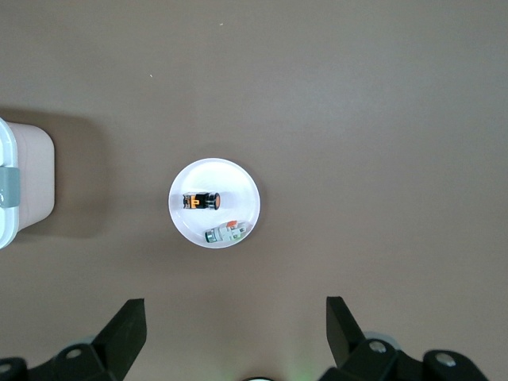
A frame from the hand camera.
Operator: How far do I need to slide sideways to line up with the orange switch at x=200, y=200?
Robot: From here, 9.1 cm to the left.
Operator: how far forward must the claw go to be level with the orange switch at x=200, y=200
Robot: 43.1 cm ahead.
